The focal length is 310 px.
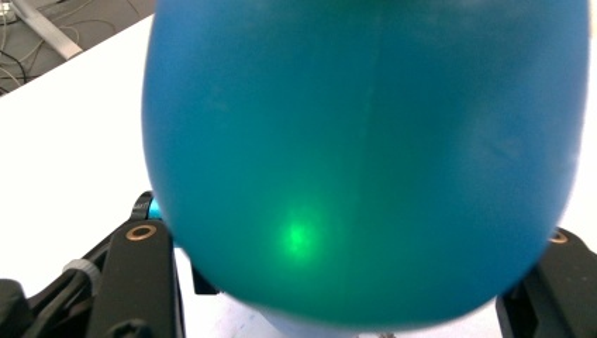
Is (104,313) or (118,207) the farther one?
(118,207)

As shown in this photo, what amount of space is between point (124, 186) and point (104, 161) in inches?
1.11

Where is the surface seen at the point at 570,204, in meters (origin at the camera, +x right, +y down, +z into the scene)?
(0.176, 0.024, 0.195)

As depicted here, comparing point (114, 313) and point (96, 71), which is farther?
point (96, 71)

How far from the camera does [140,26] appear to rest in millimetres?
288

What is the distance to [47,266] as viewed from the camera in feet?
0.582

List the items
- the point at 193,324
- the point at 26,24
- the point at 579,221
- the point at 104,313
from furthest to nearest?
the point at 26,24, the point at 579,221, the point at 193,324, the point at 104,313

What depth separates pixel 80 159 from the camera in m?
0.214

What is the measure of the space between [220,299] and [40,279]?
0.106 meters

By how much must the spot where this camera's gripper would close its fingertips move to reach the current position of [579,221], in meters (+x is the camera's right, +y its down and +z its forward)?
(0.166, 0.027, 0.077)

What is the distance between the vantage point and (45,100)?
24.4cm

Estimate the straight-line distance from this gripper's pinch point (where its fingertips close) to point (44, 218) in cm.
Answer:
19.1

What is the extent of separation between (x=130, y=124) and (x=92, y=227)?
0.262 feet

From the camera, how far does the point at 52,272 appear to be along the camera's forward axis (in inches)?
6.92

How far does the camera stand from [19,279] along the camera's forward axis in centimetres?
17.4

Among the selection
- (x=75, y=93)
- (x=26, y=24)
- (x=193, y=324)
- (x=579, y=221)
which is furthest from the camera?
(x=26, y=24)

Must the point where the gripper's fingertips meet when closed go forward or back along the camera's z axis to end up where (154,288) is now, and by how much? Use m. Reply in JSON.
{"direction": "back", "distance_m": 0.056}

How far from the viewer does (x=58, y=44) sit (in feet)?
3.348

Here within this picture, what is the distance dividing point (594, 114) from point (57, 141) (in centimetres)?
40.1

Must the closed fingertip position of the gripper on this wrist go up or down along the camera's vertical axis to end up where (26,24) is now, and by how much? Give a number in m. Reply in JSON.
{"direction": "up", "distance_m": 0.558}

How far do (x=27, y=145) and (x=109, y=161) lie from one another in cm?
6.6

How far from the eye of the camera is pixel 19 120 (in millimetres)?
234

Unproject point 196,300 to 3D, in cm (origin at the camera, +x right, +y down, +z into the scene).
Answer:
(-5.6, 7.4, 16.8)

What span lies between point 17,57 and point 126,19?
398mm

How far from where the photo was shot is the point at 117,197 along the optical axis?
19.9 cm

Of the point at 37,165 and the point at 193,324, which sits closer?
the point at 193,324

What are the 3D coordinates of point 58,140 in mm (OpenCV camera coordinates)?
(-176, -21, 223)
